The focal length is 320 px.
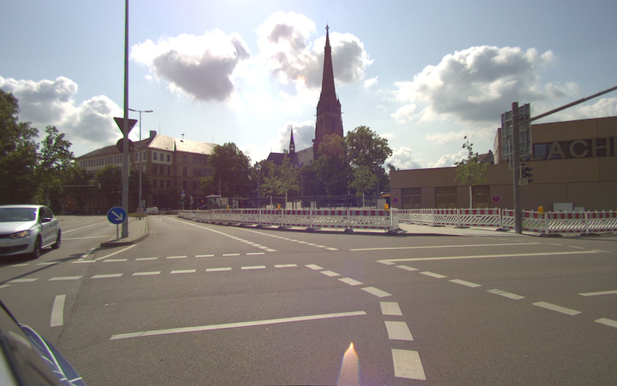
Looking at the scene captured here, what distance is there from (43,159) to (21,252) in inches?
2264

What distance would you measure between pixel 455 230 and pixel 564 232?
446cm

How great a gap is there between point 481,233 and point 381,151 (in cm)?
6165

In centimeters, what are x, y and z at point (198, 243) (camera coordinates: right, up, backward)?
(-372, -178, -1130)

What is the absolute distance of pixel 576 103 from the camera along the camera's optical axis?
12.7 metres

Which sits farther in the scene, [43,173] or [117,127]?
[43,173]

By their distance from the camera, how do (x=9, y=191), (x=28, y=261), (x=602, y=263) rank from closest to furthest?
1. (x=602, y=263)
2. (x=28, y=261)
3. (x=9, y=191)

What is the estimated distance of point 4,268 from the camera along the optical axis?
699 centimetres

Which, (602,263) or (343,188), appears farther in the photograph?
(343,188)

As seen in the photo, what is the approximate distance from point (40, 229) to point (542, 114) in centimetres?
1897

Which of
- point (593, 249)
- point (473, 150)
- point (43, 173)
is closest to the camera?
point (593, 249)

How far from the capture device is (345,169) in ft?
251

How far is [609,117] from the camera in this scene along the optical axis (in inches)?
928

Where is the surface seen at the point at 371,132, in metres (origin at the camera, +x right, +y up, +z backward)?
(16.69, 14.38, -79.10)

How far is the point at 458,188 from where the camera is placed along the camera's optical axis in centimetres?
2826

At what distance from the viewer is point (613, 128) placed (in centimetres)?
2345

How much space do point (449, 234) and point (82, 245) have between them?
14.8 meters

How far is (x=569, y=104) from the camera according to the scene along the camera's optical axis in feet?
42.2

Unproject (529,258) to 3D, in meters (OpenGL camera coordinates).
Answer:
(5.52, -1.58, -7.83)

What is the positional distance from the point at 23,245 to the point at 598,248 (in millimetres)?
15770

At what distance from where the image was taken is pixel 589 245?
396 inches

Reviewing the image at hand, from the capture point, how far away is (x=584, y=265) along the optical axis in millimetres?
7076

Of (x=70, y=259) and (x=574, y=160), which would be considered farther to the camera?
(x=574, y=160)
